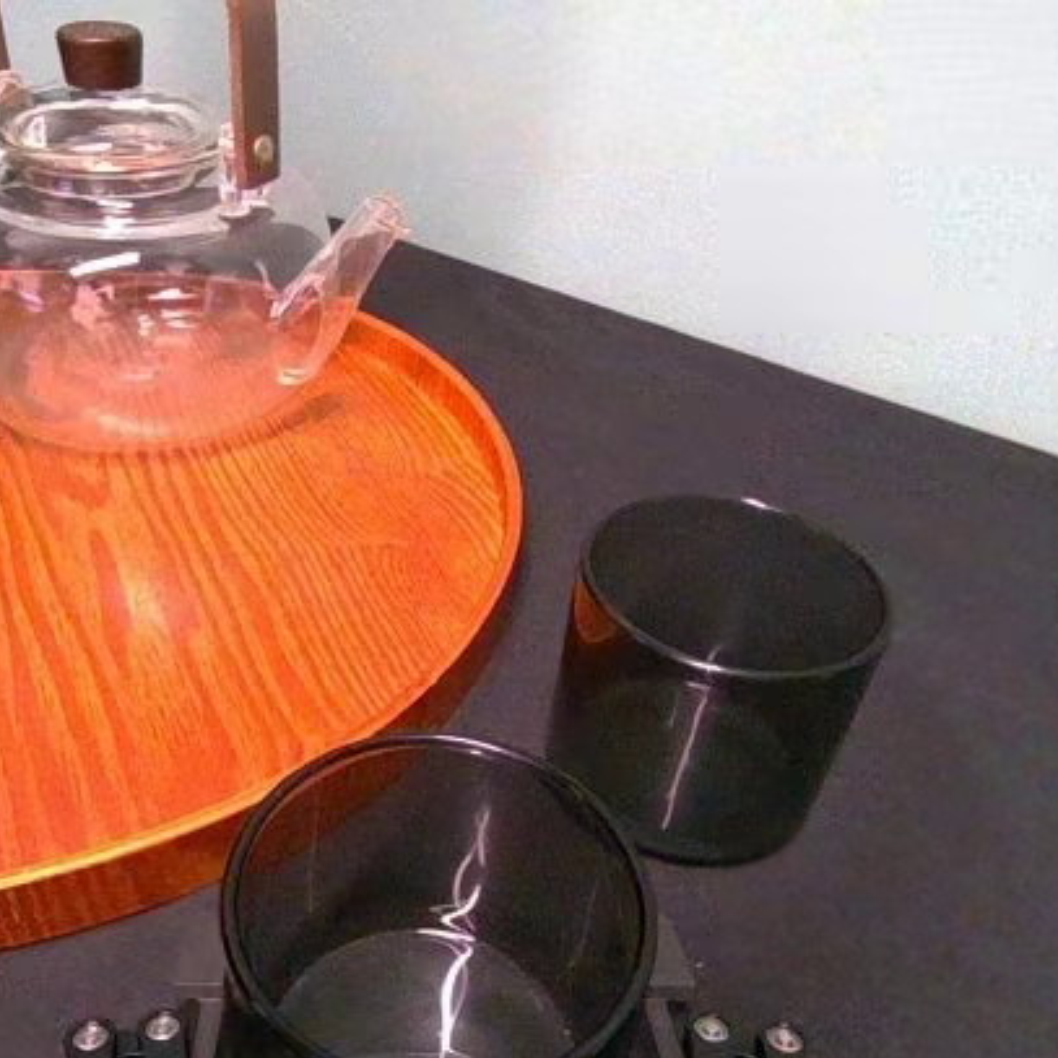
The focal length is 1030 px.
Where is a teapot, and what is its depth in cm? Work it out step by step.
Location: (136, 279)
Endpoints: (53, 87), (259, 420)
Size in pixels = sqrt((259 - 53)^2 + (420 - 87)^2) = 392 px
Physical size: about 12.4 cm
Depth = focal length * physical size / size in pixels = 1030 * 12.4 / 392 = 32.6 cm
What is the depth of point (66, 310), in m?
0.318
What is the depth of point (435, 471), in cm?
34.8
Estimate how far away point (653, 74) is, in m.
0.420
